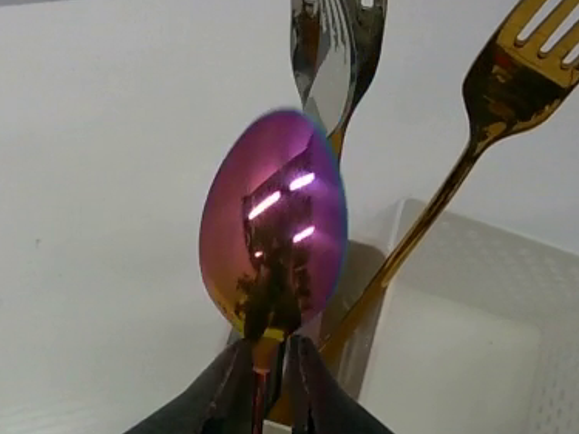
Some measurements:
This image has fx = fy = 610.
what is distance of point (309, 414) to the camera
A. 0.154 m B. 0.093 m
B
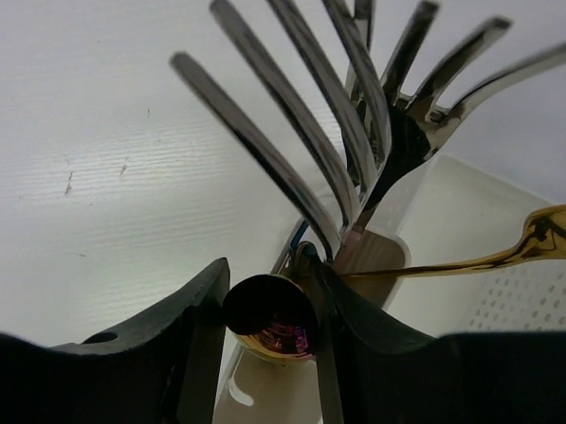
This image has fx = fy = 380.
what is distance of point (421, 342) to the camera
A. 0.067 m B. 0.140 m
A
